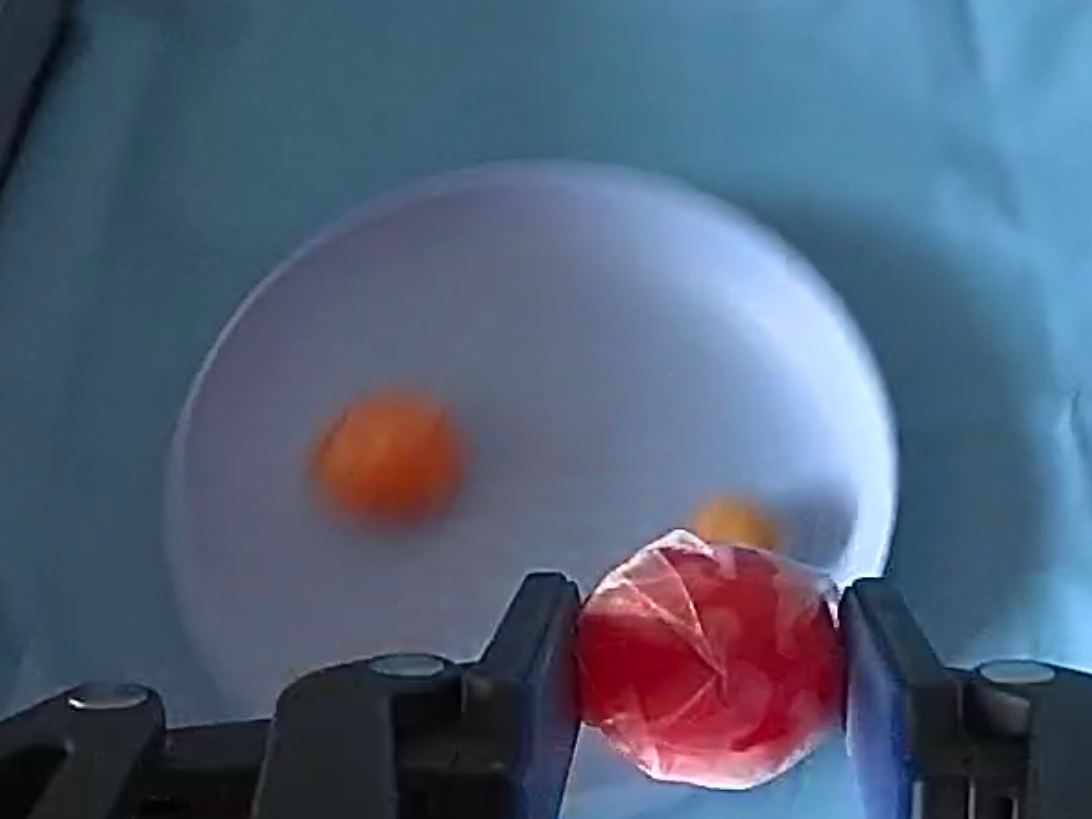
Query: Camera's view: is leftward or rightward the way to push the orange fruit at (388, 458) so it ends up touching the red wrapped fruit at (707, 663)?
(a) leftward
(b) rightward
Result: (b) rightward
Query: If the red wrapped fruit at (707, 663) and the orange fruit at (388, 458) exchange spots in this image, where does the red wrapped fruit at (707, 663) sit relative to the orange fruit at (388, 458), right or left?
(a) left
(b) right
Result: (a) left
